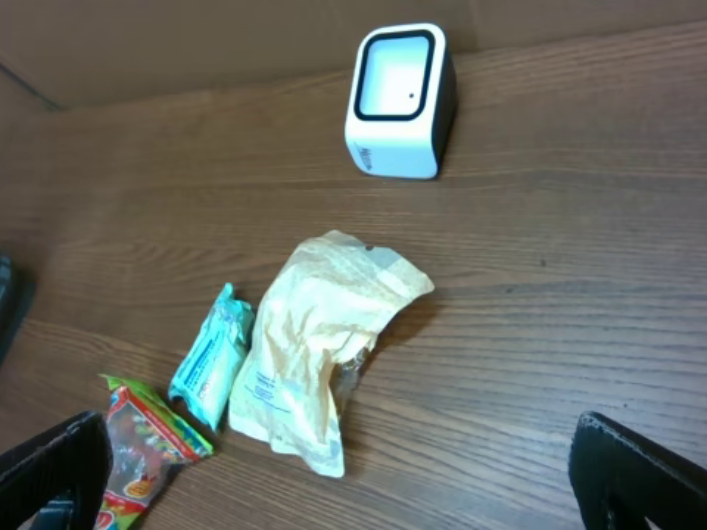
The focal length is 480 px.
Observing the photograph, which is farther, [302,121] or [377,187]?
[302,121]

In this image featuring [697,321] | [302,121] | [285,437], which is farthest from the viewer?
[302,121]

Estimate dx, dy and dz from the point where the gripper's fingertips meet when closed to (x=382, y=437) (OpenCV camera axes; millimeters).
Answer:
(27, 107, 296)

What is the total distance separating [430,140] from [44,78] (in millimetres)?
769

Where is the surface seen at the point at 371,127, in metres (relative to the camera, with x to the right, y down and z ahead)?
(0.017, -0.129, 0.448)

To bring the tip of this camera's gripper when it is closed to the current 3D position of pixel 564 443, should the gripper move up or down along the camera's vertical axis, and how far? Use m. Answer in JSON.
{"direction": "down", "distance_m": 0.091}

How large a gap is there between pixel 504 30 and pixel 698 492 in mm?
521

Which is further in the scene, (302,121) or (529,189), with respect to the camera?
(302,121)

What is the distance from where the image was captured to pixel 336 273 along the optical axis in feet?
1.327

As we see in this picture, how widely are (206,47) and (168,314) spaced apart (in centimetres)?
36.6

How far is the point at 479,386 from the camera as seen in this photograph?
378mm

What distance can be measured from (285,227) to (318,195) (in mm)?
52

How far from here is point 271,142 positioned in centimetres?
59.2

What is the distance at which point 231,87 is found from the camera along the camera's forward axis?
26.48 inches

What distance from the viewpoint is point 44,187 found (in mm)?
773

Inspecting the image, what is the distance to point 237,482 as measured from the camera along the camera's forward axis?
42.3cm

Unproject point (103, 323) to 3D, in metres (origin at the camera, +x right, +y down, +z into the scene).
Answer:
(-0.309, 0.072, 0.579)

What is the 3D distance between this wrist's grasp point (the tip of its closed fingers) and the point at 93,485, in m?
0.047

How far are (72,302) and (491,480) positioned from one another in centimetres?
55.5

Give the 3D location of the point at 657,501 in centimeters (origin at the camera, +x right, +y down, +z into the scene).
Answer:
(4.5, 3.5, 7.1)

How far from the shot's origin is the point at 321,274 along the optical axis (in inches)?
16.20

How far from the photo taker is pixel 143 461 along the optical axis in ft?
1.356

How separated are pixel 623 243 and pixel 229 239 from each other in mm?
396

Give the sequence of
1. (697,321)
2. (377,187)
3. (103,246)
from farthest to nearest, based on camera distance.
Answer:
(103,246), (377,187), (697,321)

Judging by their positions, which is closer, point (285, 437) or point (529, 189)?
point (285, 437)

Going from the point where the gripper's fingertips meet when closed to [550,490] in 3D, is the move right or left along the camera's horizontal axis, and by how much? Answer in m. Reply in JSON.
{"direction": "right", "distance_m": 0.138}

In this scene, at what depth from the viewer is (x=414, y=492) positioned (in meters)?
0.364
